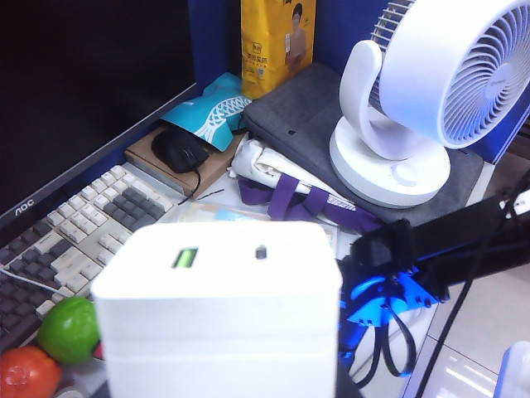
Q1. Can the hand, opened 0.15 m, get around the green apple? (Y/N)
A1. Y.

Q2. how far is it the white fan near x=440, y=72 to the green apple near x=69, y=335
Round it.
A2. 0.52 m.

